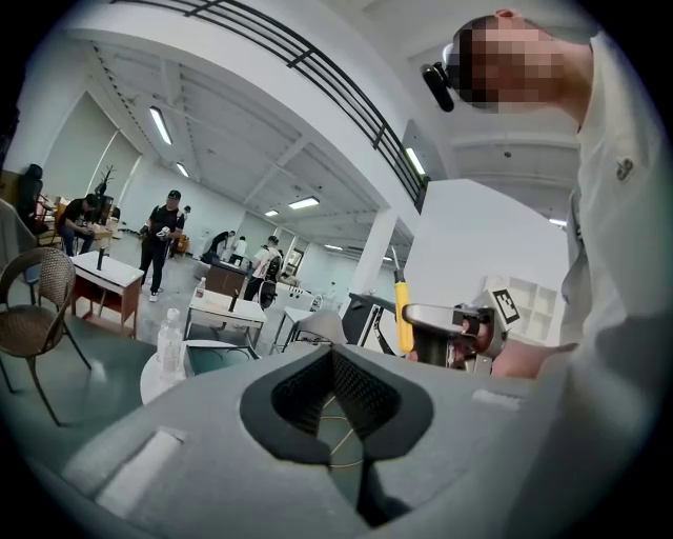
From the viewpoint of this photo, the screwdriver seen at column 400, row 317 is 0.2 m away.
Measured from the camera, the farther of the point at column 276, row 196 and the point at column 381, row 158 is the point at column 276, row 196.
The point at column 206, row 301 appears at a camera distance of 1.2 m.
Along the camera's viewing axis, the point at column 372, row 235 is 2.4 m out.
The point at column 207, row 258 lies at roughly 3.8 m from the camera.
